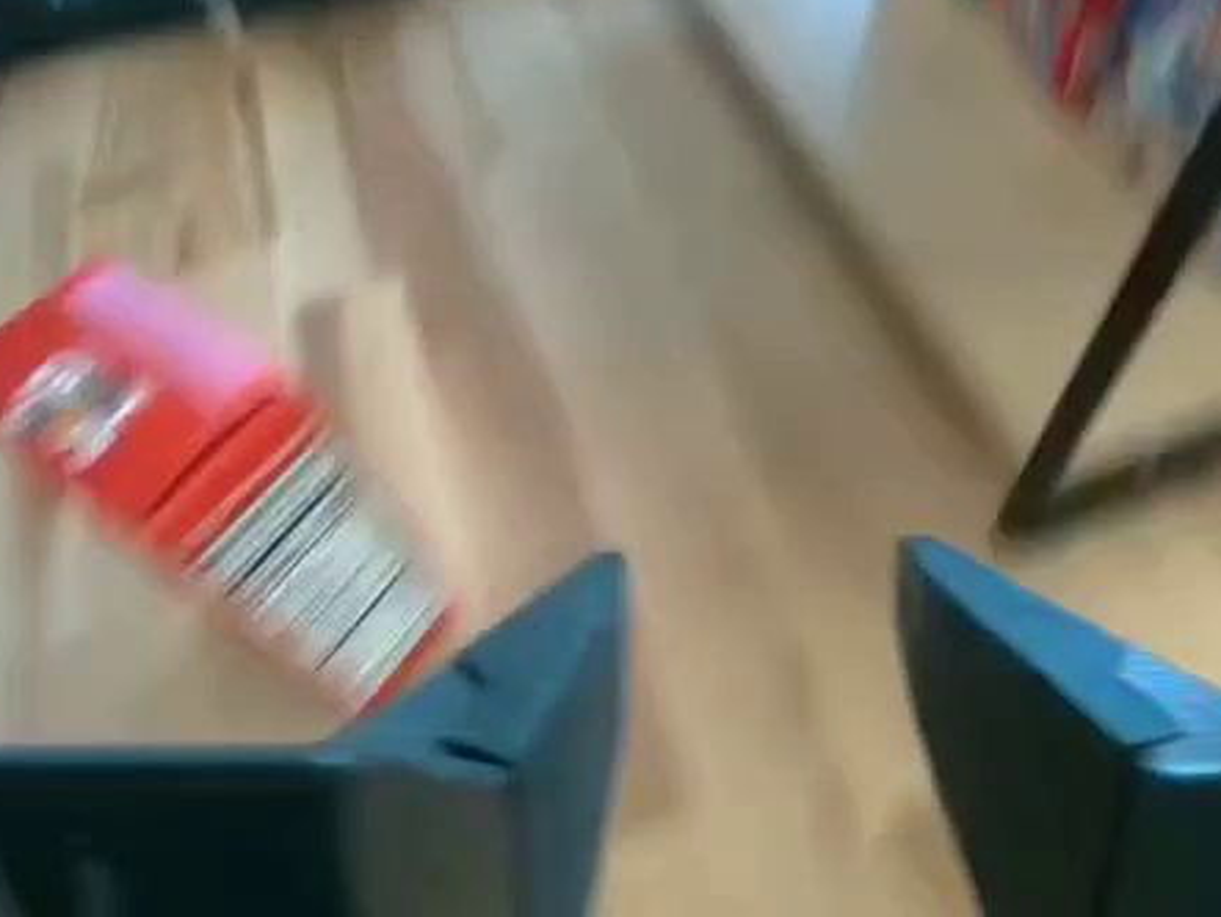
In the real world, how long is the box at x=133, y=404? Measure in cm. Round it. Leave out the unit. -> 13
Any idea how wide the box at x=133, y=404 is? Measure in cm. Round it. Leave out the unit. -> 4
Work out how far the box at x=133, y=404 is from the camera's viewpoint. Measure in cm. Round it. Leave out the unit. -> 18
